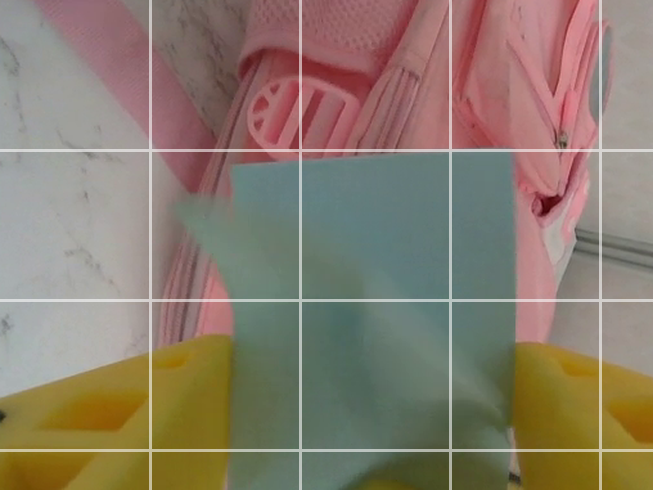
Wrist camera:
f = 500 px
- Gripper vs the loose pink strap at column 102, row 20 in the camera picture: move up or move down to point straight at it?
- up
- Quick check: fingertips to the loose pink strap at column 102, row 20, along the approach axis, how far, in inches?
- 4.9 inches
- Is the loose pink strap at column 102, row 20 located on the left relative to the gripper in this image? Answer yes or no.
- yes
